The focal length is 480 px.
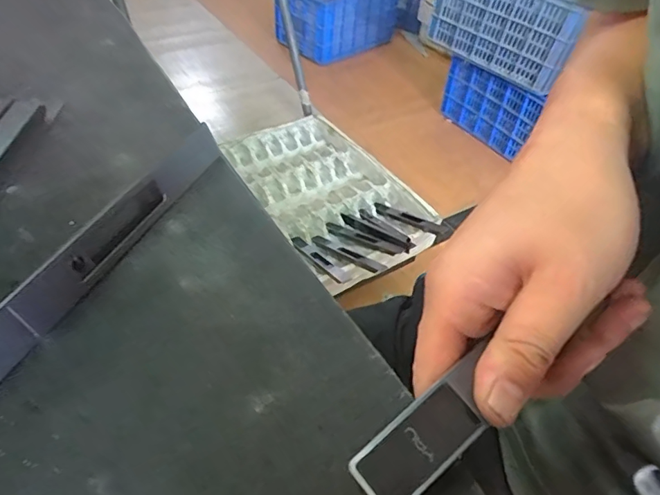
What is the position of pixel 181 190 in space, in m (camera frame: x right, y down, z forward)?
(-0.096, -0.037, 0.311)

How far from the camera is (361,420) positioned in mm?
214

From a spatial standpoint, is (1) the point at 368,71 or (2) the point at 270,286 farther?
(1) the point at 368,71

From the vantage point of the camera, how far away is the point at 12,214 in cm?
29.1

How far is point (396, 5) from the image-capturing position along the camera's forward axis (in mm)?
2080

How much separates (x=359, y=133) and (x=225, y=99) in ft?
1.667

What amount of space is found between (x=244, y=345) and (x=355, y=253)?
0.792 m

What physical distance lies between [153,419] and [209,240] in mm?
110

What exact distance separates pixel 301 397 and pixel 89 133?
258mm

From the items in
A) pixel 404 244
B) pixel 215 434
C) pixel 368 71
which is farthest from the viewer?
pixel 368 71

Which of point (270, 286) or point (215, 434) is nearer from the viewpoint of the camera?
point (215, 434)

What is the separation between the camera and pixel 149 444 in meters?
0.205

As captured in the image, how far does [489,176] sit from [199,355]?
139.2cm

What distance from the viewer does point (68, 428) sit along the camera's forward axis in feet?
0.679

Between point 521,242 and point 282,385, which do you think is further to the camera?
point 282,385

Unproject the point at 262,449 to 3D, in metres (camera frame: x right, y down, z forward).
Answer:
(-0.028, 0.086, 0.204)

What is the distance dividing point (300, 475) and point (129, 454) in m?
0.072

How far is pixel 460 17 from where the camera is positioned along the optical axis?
4.786ft

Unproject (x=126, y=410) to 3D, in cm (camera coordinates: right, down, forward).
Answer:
(-9.1, 7.3, 21.5)

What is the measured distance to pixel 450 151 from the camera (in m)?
1.622

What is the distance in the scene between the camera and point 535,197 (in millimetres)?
196

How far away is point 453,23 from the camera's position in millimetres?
1480

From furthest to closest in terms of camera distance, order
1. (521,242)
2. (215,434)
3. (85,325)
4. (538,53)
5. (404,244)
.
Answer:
(538,53) > (404,244) > (85,325) > (215,434) > (521,242)
